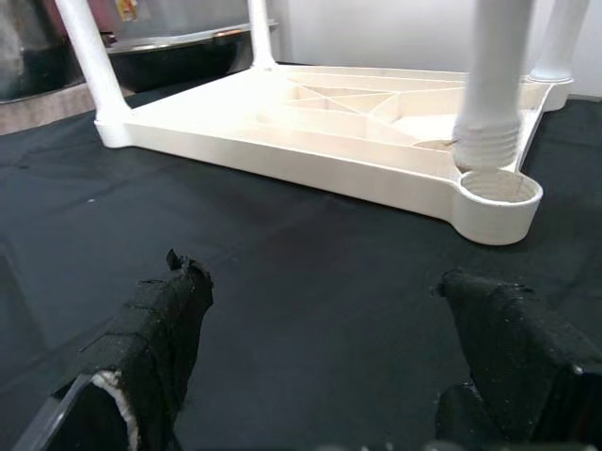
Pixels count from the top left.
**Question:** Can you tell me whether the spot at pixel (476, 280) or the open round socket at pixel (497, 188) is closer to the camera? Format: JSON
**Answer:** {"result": "spot at pixel (476, 280)"}

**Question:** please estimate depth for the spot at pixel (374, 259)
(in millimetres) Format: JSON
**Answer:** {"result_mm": 255}

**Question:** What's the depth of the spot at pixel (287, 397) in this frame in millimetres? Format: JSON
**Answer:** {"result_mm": 176}

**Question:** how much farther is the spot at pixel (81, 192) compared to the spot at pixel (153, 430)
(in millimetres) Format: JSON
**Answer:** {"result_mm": 314}

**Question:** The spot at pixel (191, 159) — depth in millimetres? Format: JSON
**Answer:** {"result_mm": 434}

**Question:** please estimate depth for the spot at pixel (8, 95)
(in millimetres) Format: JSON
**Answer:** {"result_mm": 813}

